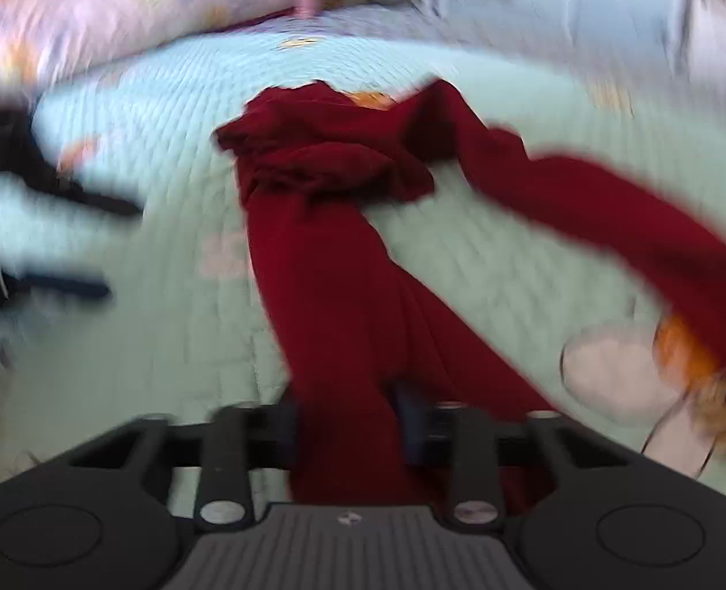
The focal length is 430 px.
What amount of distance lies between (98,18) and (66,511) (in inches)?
39.92

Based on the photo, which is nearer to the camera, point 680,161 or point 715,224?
point 715,224

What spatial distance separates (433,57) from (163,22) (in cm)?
72.7

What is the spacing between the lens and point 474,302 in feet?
0.482

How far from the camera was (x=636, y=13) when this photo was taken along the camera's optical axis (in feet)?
4.531

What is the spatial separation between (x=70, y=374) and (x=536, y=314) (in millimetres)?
177

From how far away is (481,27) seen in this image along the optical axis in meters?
0.707

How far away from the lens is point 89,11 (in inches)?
24.86

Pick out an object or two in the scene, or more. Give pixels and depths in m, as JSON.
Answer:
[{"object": "red garment", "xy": [326, 163], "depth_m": 0.190}, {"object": "bedspread", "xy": [495, 267], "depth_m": 0.160}]

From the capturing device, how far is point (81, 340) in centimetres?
15.2

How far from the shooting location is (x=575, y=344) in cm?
12.9

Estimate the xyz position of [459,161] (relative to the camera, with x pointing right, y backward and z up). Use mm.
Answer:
(51, -212, 69)

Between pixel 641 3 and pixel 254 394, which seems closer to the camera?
pixel 254 394

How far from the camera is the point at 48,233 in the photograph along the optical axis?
0.225 m

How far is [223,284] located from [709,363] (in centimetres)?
19.7

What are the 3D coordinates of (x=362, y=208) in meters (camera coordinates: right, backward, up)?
(0.000, -0.193, 0.039)

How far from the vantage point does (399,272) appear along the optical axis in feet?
0.501

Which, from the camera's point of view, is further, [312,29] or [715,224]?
[312,29]
